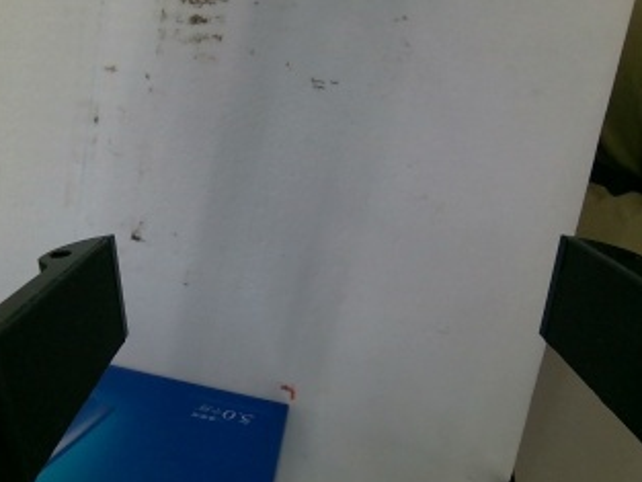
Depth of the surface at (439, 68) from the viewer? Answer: 25.9 centimetres.
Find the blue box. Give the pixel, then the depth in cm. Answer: (167, 435), 22.6 centimetres
